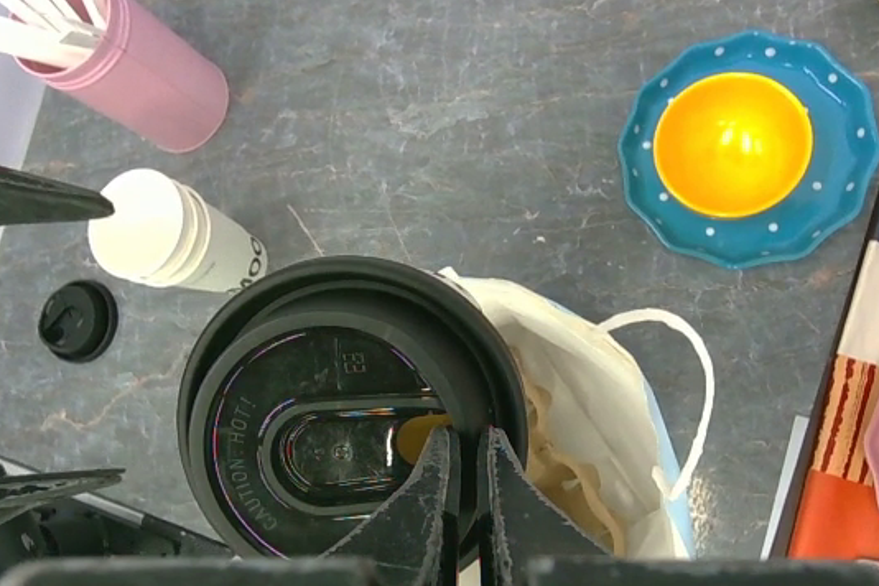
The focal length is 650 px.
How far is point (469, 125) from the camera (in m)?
0.601
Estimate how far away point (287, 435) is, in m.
0.151
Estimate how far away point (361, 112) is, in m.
0.630
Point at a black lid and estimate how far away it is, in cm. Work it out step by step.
Position in the image: (78, 316)
Edges: (50, 350), (108, 292)
Span in pixels = √((108 − 50)² + (350 − 292)²) = 82 px
Real span ≈ 8.7 cm
Distance = focal length × real span ÷ span in pixels = 650 × 8.7 ÷ 82 = 69.0 cm
